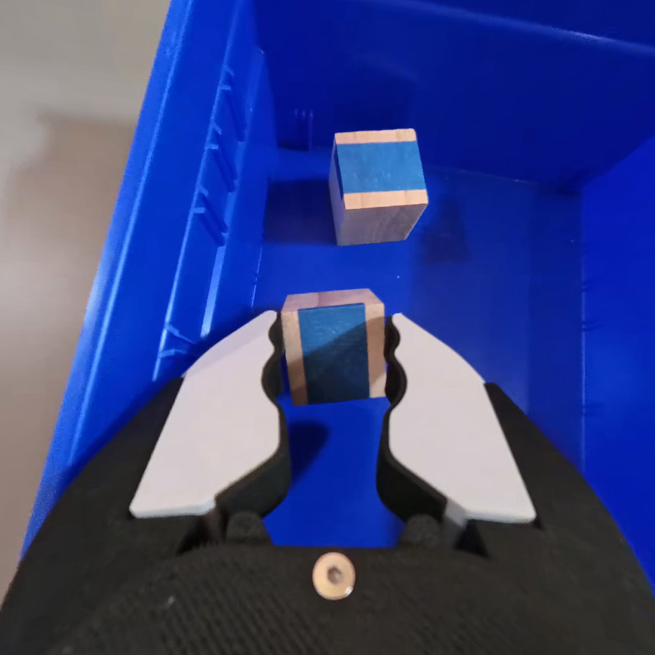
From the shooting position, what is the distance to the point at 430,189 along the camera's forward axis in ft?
0.671

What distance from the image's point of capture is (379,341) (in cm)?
13.1

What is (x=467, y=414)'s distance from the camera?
0.271 ft

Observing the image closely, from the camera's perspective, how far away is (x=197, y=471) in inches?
2.71

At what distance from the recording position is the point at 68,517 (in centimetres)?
6.1

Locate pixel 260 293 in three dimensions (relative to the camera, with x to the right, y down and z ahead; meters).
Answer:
(-0.035, -0.018, 0.186)

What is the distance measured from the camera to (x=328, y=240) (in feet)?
0.638

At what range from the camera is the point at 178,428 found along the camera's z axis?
0.259ft

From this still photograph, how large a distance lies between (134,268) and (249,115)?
99 mm

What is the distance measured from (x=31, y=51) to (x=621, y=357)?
362mm

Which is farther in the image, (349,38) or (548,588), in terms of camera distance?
(349,38)

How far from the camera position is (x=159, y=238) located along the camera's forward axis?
9.7 cm

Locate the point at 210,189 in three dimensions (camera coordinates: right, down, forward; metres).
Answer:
(-0.040, -0.047, 0.122)

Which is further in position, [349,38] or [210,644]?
[349,38]

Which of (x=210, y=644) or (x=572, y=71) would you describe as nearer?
(x=210, y=644)

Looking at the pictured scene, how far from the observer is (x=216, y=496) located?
0.064m

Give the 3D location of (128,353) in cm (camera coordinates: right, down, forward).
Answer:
(-5.0, 0.7, 8.9)

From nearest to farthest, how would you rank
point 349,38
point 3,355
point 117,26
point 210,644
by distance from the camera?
1. point 210,644
2. point 349,38
3. point 3,355
4. point 117,26

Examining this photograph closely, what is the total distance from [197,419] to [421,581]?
0.186 feet

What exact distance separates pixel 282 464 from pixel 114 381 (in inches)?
1.82

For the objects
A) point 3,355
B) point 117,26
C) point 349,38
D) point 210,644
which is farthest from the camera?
point 117,26

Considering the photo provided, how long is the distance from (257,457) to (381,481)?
28 mm
